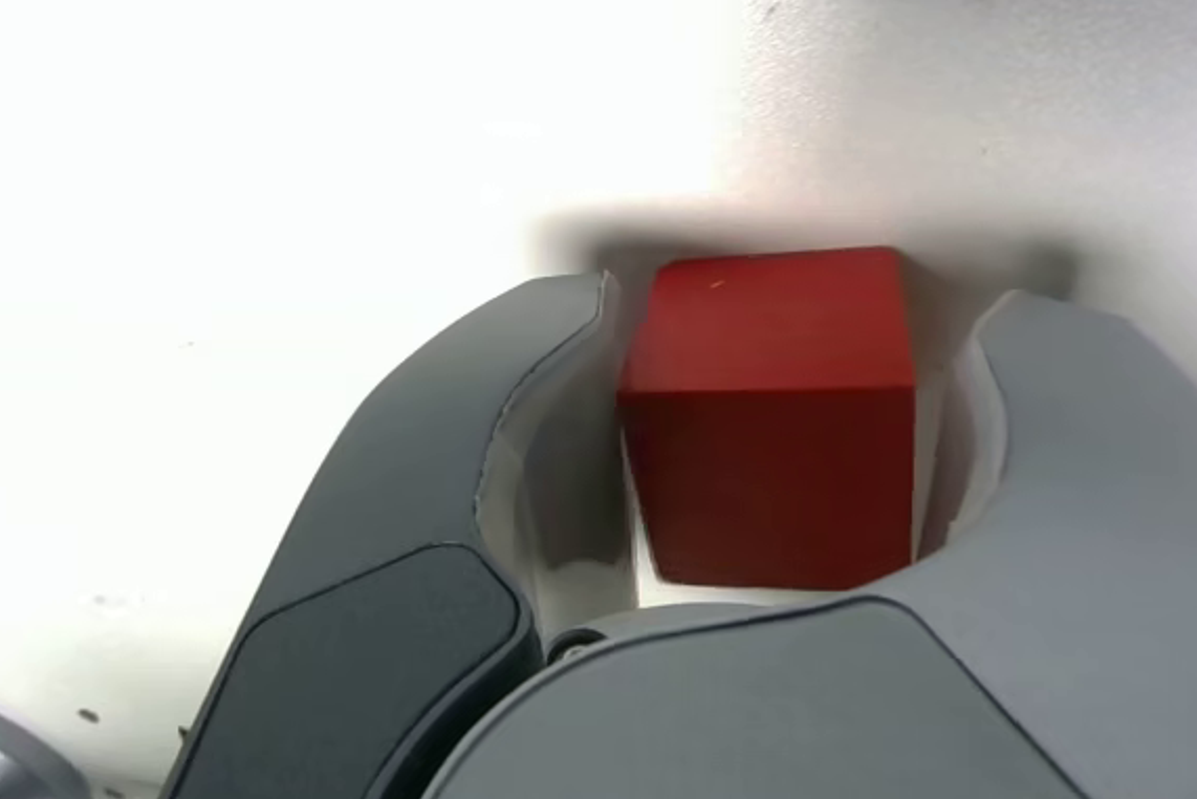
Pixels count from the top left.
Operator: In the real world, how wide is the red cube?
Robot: 39 mm.
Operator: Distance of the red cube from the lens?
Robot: 111 mm.
